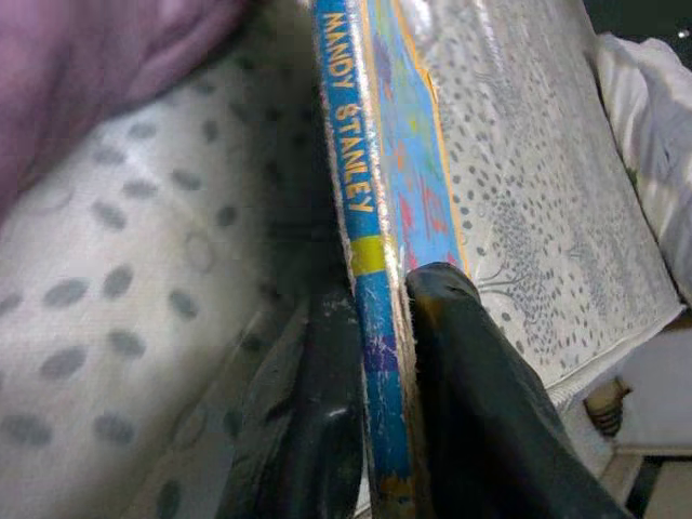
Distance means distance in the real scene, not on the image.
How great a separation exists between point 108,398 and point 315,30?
8.4 cm

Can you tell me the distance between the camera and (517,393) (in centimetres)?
6.1

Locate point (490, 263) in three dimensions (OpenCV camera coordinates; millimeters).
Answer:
(72, 2, 225)

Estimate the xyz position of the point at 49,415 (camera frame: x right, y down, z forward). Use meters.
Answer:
(-0.055, 0.029, 0.081)

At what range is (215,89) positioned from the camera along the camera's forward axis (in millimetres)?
124

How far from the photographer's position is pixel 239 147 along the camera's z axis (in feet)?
0.41

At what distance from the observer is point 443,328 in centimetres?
6.9

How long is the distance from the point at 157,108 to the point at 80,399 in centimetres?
7.0

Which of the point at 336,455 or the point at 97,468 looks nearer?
the point at 336,455

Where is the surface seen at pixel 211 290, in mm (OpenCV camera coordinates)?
(-34, 8, 108)

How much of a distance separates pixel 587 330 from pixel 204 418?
28.4 centimetres

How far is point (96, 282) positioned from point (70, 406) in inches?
0.97

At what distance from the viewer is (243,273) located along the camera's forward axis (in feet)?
0.38

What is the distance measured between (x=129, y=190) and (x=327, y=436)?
0.08 metres

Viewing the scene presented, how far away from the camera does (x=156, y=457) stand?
9.0 cm

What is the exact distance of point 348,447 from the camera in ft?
0.20

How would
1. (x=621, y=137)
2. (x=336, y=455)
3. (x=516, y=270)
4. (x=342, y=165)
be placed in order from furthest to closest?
(x=621, y=137) → (x=516, y=270) → (x=342, y=165) → (x=336, y=455)

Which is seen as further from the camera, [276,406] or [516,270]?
[516,270]

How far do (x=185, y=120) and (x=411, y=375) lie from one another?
0.09m

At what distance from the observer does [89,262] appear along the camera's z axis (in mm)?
93

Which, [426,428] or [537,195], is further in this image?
[537,195]

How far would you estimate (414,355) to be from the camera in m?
0.07

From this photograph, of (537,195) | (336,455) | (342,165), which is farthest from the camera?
(537,195)
